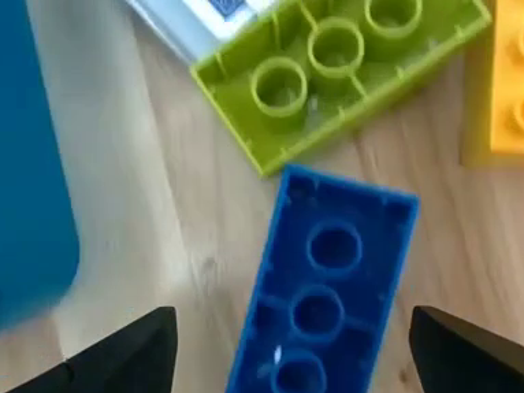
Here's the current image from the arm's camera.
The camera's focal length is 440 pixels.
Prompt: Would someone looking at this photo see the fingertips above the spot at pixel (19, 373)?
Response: yes

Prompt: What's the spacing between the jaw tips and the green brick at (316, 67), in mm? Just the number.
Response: 62

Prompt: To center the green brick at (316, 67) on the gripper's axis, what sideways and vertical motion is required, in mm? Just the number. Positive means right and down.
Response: (3, -60)

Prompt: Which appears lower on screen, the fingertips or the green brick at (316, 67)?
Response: the fingertips

